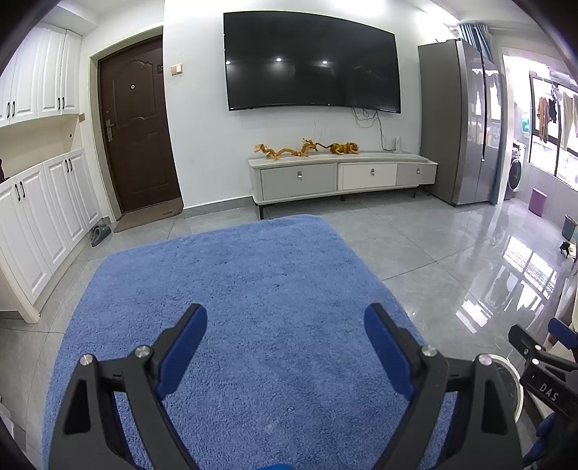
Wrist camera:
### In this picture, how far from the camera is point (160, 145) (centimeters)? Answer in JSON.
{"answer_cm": 189.7}

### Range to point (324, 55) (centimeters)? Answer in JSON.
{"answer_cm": 126.4}

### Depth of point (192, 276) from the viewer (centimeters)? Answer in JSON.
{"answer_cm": 37.1}

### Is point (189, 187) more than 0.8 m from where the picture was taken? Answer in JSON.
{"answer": true}

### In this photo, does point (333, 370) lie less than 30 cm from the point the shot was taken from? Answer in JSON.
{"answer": true}

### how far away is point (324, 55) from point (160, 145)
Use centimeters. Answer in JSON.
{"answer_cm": 180.2}

